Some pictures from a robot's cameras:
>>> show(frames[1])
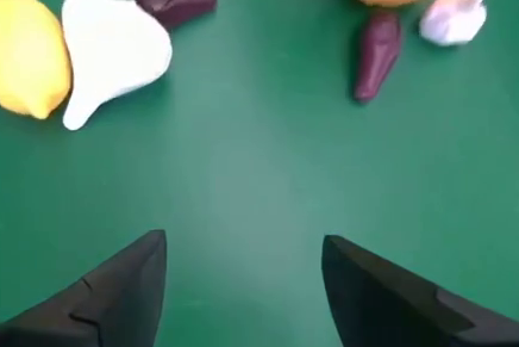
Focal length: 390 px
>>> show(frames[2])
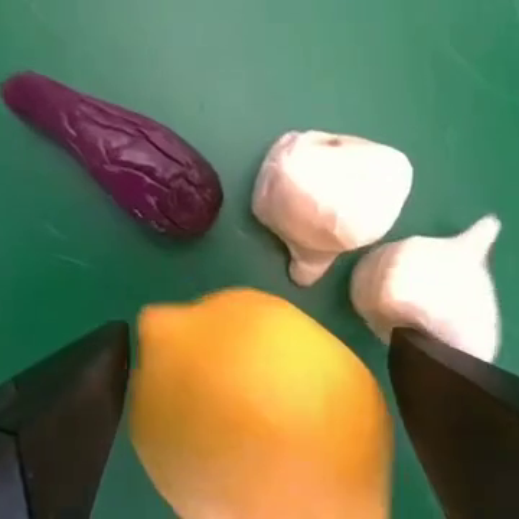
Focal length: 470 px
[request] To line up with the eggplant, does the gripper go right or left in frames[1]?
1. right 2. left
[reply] 1
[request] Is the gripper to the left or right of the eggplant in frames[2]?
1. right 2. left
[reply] 1
